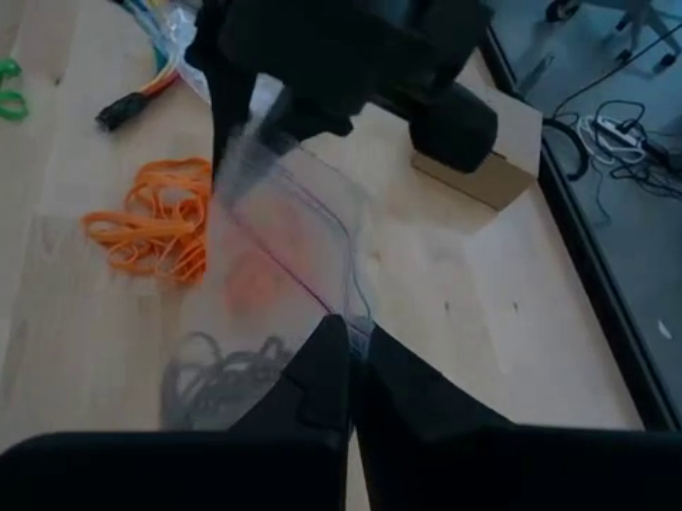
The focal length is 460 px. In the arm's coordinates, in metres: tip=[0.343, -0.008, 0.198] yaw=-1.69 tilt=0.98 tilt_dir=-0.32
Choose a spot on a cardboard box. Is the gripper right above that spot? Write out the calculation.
Cardboard box: at (503, 176)
Where the gripper would land: (217, 472)
Gap right in the image ≈ 0.229 m
Gap up in the image ≈ 0.252 m
Image right, in the arm's axes = (cos(yaw), sin(yaw)) = (cos(-1.69), sin(-1.69)) = (-0.119, -0.993)
Image up, in the arm's axes = (-sin(yaw), cos(yaw)) = (0.993, -0.119)
Move = gap right × image right + gap up × image up = 0.229 × (-0.119, -0.993) + 0.252 × (0.993, -0.119) = (0.223, -0.257) m
Target = tip + move = (0.343, -0.008) + (0.223, -0.257) = (0.566, -0.265) m
Length of the move = √(0.223² + (-0.257)²) = 0.340 m
Lined up (within 0.02 m)? 0.340 ≥ 0.02, so no
